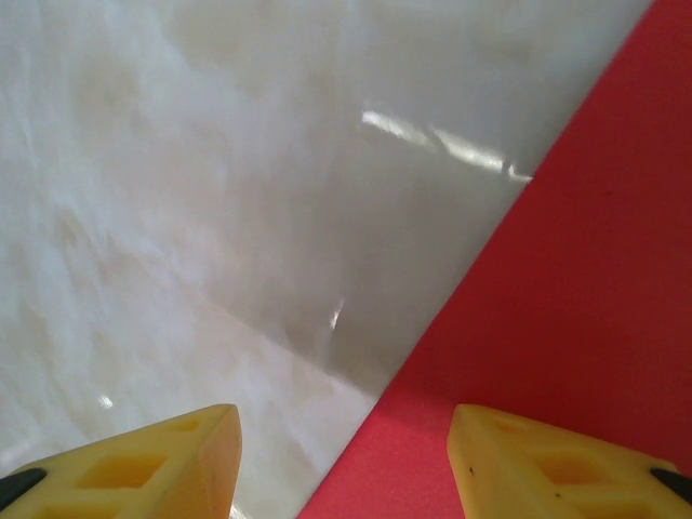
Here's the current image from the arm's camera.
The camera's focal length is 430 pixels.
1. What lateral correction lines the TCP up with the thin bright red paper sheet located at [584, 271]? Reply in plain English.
The lateral shift required before the jaws line up with the thin bright red paper sheet located at [584, 271] is 0.041 m to the right.
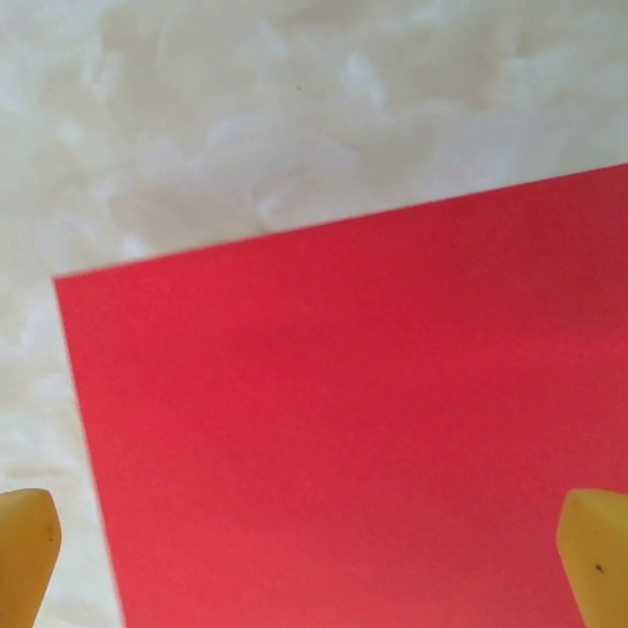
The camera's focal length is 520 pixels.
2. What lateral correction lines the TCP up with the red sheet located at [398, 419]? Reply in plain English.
The lateral shift required before the jaws line up with the red sheet located at [398, 419] is 0.027 m to the right.
